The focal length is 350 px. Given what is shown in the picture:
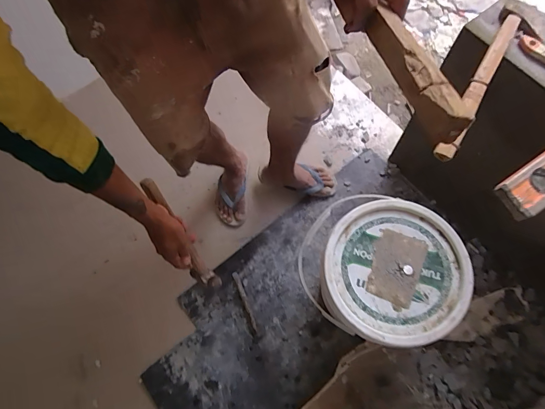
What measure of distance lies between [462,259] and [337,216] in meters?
0.426

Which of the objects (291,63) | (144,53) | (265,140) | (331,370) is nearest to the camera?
(144,53)

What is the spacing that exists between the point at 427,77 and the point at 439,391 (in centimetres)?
89.1

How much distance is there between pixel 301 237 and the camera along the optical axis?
3.621 ft

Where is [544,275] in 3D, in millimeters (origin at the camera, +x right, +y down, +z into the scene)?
(711, 186, 920)

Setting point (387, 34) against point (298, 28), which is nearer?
point (387, 34)

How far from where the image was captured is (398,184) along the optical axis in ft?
3.793

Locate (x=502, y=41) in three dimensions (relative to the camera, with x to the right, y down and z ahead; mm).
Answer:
(419, -297, 641)

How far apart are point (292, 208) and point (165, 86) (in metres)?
0.629

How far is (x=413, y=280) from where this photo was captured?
746 millimetres

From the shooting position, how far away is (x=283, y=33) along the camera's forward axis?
556 mm

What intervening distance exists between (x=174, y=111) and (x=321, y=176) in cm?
58.3

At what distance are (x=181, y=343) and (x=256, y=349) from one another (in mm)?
216

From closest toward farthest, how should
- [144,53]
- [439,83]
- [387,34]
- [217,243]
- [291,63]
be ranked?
[439,83], [387,34], [144,53], [291,63], [217,243]

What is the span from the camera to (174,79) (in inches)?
22.83

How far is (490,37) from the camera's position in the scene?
2.140 feet

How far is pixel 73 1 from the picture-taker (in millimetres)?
473

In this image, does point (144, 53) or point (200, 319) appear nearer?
point (144, 53)

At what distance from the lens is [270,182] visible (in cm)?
113.6

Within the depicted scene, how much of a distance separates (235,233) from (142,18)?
697mm

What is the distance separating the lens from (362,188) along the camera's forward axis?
44.72 inches

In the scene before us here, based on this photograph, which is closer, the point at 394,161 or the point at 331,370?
the point at 331,370

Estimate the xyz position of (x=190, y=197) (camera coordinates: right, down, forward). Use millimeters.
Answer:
(-266, -23, 1133)
